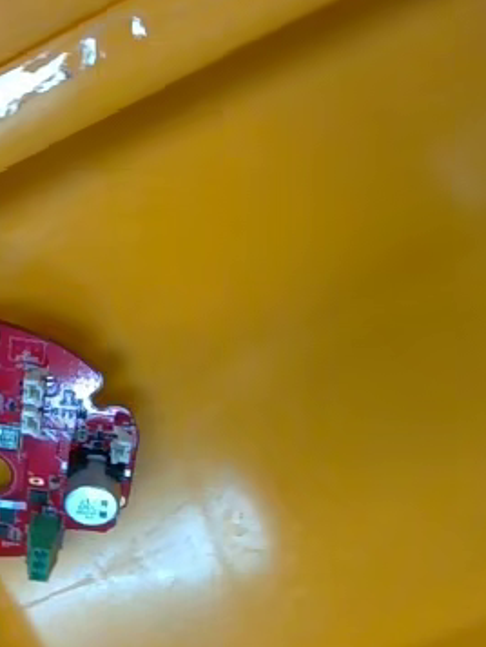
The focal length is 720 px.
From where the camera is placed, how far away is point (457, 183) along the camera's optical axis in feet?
0.687

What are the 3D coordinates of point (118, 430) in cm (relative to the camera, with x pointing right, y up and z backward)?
(-3.6, -3.1, -20.5)

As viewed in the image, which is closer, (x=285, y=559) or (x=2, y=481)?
(x=2, y=481)

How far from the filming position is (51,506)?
218 millimetres

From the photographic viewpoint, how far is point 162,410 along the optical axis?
22.0cm

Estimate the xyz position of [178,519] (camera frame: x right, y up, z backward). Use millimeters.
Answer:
(-22, -66, -236)

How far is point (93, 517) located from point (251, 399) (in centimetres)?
6.1

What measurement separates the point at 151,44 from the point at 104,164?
71 millimetres

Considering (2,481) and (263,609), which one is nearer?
(2,481)

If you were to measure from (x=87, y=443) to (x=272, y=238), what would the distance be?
0.080m

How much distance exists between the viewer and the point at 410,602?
265 mm

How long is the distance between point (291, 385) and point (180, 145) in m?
0.080

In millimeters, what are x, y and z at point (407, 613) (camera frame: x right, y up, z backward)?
(62, -110, -267)

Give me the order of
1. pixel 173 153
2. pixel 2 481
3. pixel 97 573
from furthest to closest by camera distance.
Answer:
pixel 97 573 > pixel 2 481 > pixel 173 153

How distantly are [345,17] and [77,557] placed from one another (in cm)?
18.3

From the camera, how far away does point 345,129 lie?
0.653ft

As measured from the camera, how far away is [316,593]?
25.7cm

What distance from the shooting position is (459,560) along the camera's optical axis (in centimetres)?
26.1

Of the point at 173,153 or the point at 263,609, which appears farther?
the point at 263,609

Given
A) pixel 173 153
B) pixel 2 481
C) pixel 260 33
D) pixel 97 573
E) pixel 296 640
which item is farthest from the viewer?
pixel 296 640

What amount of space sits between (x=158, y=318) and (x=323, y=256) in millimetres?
51

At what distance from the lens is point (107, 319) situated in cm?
20.7

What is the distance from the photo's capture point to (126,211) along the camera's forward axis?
0.197 m
